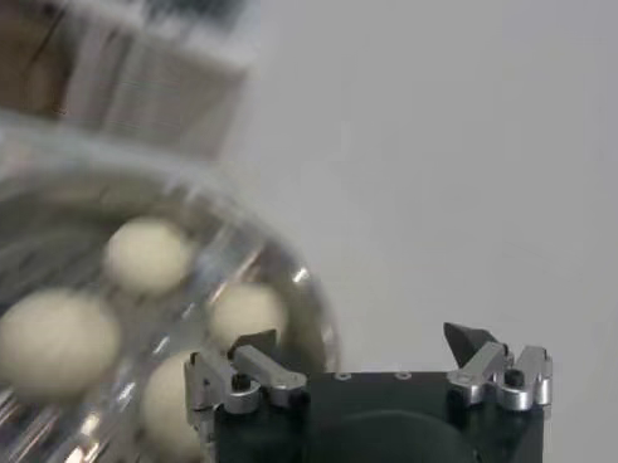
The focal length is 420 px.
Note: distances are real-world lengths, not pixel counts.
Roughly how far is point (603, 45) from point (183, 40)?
0.677 meters

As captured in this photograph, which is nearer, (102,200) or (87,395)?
(87,395)

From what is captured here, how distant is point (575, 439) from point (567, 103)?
0.341m

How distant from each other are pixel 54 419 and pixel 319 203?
47.8cm

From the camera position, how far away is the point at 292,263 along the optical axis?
452 mm

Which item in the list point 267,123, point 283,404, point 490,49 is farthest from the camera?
point 267,123

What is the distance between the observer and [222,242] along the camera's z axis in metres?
0.459

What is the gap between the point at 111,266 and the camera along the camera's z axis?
0.395 metres

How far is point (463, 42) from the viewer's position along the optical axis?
0.531 m

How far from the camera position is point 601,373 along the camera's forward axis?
0.360 meters

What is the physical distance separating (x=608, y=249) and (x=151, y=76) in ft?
4.290

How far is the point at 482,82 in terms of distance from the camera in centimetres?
50.2

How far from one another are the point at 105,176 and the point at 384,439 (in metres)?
0.352

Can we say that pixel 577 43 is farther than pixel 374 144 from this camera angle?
No

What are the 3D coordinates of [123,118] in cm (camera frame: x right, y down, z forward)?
(-58.7, -35.8, 137.6)

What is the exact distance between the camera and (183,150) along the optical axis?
1071mm

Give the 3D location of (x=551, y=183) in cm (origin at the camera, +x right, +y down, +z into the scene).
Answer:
(26.0, -5.2, 42.3)

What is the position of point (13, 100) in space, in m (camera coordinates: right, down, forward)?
(-1.014, -0.452, 1.514)

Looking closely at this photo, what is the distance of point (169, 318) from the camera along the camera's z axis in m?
0.394

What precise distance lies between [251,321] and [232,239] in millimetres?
99

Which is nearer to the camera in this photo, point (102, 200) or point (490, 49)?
point (102, 200)

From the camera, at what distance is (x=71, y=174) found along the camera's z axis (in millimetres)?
360

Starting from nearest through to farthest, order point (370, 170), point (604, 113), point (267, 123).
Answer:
point (604, 113) → point (370, 170) → point (267, 123)
